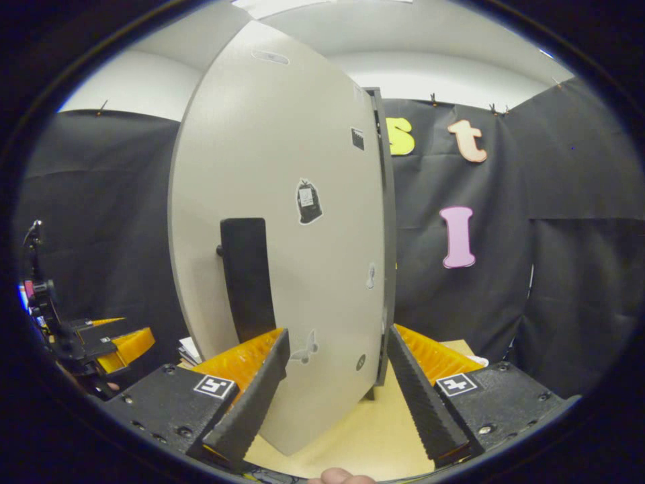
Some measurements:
Input: Check: the spot at 416,112 nearer than 60 centimetres to camera?
Output: No
Input: Give me the range from the camera to the spot at 478,326. Roughly is fine. Reply in plain English.
Output: Close to 71 centimetres.
Input: Out of the spot at 253,212 and the spot at 483,279, which is closer in? Reply in plain English.
Output: The spot at 253,212, by the look of it.
Input: Could you estimate how far the spot at 482,265 is from the camera? Roughly is fine. Reply in plain English.
Output: About 72 centimetres from the camera.
